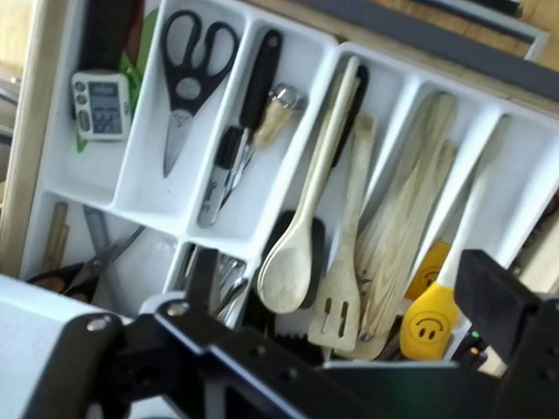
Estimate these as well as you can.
**Question:** what is distance of the wooden spoon to the camera
Answer in cm.
**Answer:** 51.6

**Question:** How far would I have to move to get from the wooden spoon at x=287, y=278 to the digital timer at x=103, y=106 in a straight line, in cm?
**Answer:** 29.5

**Question:** Not the length, the width: how wide is the digital timer, in cm?
**Answer:** 6.4

